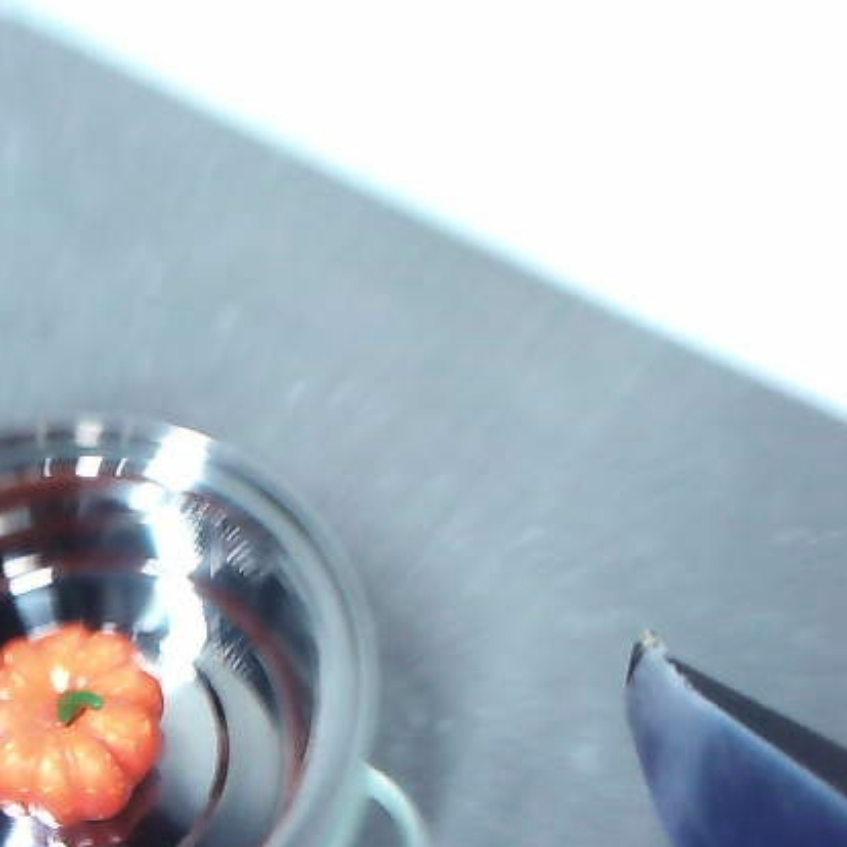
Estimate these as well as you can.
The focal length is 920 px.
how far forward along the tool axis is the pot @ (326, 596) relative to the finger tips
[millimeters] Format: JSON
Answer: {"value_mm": 221}
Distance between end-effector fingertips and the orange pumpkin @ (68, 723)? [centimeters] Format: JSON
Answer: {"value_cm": 25.1}
